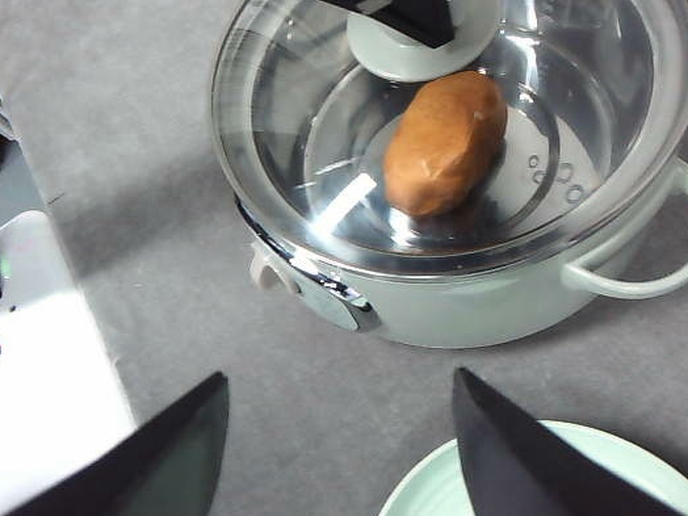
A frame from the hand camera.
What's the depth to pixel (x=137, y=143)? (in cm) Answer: Approx. 50.8 centimeters.
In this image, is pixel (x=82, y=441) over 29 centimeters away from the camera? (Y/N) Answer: Y.
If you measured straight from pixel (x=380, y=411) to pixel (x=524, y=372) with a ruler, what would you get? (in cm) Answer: Approx. 9.2 centimeters.
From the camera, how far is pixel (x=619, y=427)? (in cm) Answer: Approx. 34.3 centimeters.
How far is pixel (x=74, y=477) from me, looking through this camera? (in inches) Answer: Approx. 3.3 inches.
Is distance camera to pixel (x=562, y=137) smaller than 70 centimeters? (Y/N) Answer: Y.
